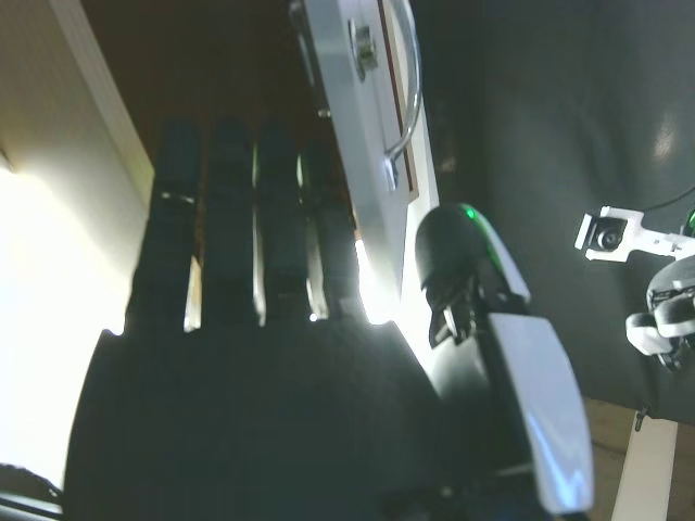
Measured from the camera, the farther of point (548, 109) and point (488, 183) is point (488, 183).
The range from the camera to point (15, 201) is 0.272 meters.
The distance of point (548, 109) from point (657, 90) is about 0.173 meters.
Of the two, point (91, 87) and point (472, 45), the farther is point (472, 45).
